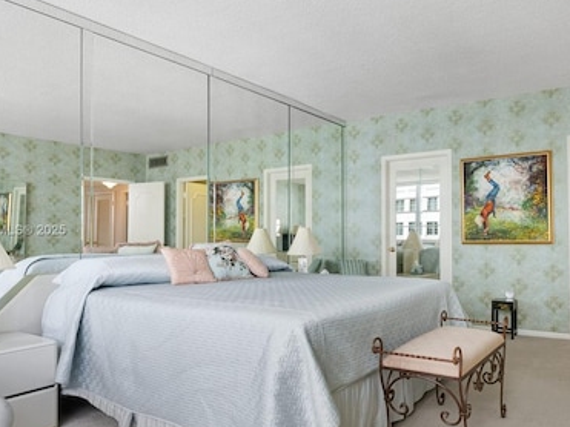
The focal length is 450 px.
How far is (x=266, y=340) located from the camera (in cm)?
190

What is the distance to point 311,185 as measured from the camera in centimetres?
538

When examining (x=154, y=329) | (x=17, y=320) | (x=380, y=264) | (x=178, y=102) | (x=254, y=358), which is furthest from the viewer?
(x=380, y=264)

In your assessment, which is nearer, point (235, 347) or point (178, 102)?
point (235, 347)

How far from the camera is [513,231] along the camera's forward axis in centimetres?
450

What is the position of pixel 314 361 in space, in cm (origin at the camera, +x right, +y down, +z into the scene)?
(12, 60, 179)

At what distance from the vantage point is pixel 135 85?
150 inches

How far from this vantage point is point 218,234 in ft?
13.8

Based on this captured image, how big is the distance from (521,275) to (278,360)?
368 cm

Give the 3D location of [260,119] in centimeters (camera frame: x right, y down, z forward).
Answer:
(-22, -95, 471)

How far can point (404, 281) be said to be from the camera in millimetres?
3169

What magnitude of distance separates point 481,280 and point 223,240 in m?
2.83

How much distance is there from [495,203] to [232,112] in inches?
115

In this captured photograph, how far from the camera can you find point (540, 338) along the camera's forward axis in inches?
166

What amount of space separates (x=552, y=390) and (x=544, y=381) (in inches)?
7.7

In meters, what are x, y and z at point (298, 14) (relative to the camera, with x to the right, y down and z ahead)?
(0.12, -1.36, 3.17)

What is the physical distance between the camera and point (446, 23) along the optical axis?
314cm

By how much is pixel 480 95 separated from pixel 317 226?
94.4 inches

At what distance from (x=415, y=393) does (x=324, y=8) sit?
8.46 ft

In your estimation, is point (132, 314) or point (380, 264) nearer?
point (132, 314)

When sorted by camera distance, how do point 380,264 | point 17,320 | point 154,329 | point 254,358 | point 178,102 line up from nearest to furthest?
point 254,358, point 154,329, point 17,320, point 178,102, point 380,264

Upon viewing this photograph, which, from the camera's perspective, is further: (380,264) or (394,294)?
(380,264)

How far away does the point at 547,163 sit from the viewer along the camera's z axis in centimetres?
430
